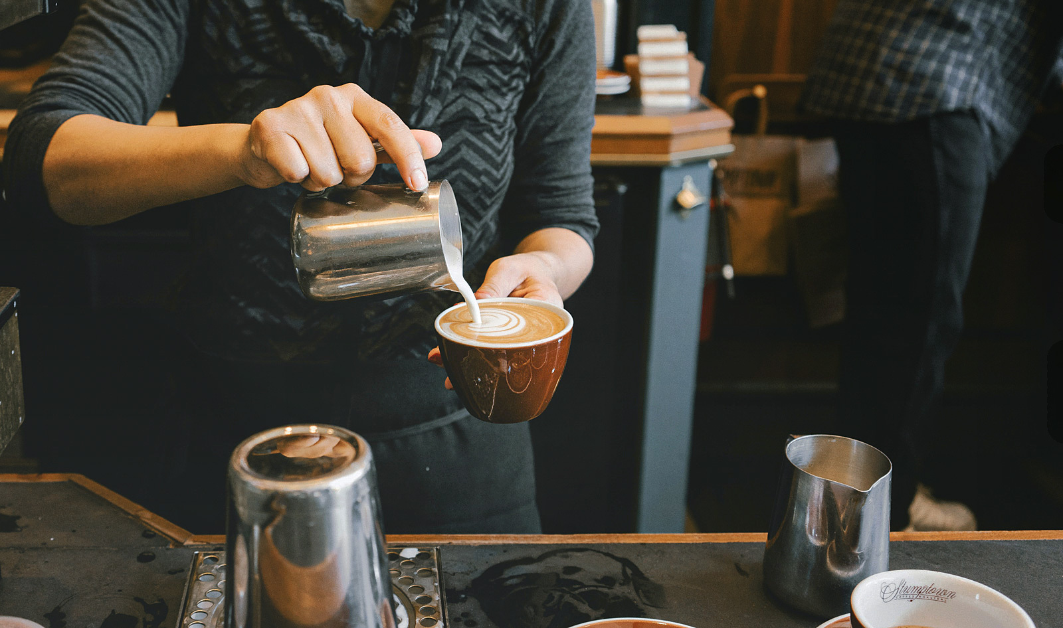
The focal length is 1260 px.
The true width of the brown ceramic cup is 0.3 ft.
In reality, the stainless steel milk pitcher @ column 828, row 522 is 0.3 ft wide.
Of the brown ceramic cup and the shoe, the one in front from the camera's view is the brown ceramic cup.
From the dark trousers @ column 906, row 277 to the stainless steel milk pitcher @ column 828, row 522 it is 4.4 ft.
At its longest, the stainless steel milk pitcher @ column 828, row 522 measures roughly 0.4 ft.
